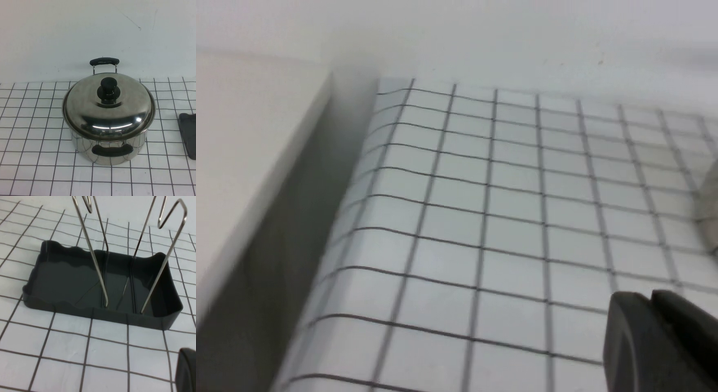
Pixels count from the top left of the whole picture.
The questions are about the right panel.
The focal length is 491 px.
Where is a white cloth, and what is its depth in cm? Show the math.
Location: (465, 213)
Endpoints: (330, 236), (697, 236)
Span in pixels = 697 - 330 = 367 px
True span ≈ 30.7 cm
Depth = focal length × true span / span in pixels = 491 × 30.7 / 367 = 41.1 cm
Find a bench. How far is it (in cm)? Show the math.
Location: (507, 246)
Endpoints: (330, 235), (697, 235)
Span in pixels = 697 - 330 = 367 px
True span ≈ 30.8 cm
Depth = focal length × true span / span in pixels = 491 × 30.8 / 367 = 41.2 cm
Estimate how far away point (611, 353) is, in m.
0.109
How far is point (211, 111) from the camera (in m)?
0.466
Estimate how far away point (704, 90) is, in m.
0.603
